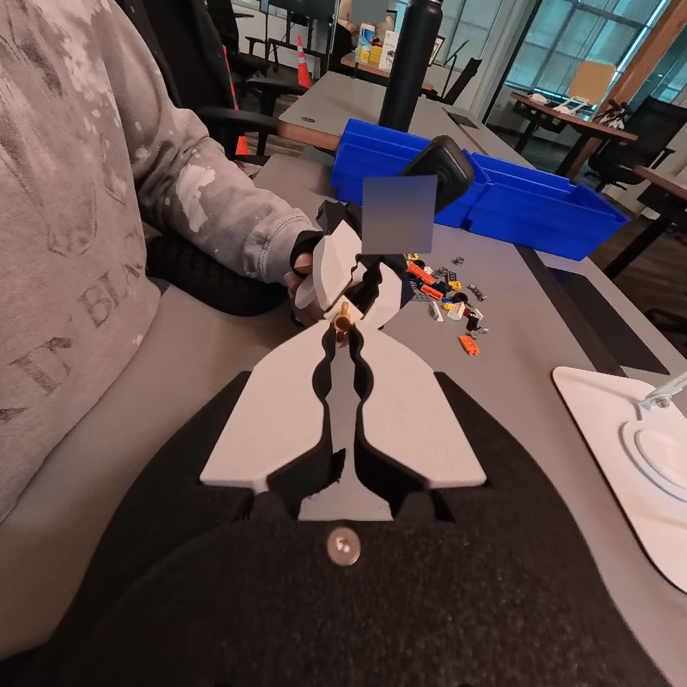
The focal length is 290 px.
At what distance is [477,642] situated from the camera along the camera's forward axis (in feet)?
0.130

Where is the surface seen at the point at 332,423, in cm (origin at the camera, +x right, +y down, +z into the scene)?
(-1.0, 7.2, 26.1)

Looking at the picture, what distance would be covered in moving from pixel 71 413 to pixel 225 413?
0.663 ft

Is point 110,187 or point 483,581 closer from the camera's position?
point 483,581

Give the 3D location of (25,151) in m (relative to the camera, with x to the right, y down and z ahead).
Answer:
(-0.167, -0.101, 0.152)

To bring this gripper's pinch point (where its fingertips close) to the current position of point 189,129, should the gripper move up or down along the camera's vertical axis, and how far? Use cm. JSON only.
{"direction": "up", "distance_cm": 23.0}

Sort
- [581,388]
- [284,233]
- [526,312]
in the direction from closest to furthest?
[284,233] < [581,388] < [526,312]

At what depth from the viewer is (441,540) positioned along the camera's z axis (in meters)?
0.050

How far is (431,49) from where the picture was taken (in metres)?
0.704

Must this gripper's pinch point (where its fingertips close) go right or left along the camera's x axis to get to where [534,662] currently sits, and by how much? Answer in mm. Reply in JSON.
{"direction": "right", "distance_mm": 25}

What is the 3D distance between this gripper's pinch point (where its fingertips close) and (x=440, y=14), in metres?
0.935

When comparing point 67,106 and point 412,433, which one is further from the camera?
point 67,106

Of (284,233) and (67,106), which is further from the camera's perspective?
(284,233)

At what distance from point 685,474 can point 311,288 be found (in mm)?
414

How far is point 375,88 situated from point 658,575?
1.758 meters

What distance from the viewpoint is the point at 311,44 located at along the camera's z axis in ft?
15.034

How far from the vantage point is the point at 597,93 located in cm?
230.6

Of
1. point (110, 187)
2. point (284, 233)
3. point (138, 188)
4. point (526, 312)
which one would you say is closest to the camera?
point (110, 187)

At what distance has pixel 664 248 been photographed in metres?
3.275

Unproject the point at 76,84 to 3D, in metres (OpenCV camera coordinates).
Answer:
(-0.177, -0.171, 0.191)

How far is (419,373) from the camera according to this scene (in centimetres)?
9.5

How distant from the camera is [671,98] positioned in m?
4.076

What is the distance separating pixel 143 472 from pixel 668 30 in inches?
201.02

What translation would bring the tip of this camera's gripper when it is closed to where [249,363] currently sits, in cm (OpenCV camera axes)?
(-9.3, 2.8, 14.0)

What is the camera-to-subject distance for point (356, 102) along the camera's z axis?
1012 mm

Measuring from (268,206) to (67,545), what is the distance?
1.050 feet

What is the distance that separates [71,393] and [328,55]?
10.865ft
